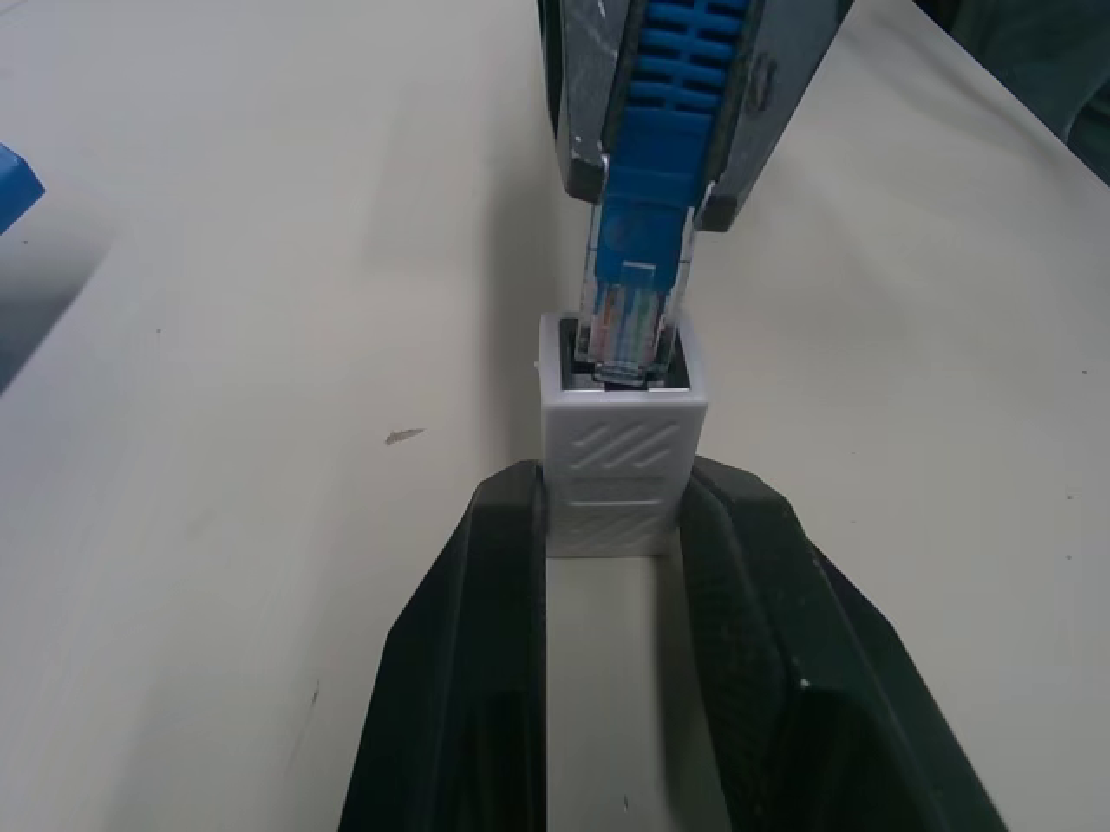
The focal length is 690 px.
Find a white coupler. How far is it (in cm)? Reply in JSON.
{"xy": [620, 455], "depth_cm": 8.7}
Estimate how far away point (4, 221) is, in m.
0.131
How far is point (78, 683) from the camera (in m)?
0.096
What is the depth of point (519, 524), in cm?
7.5
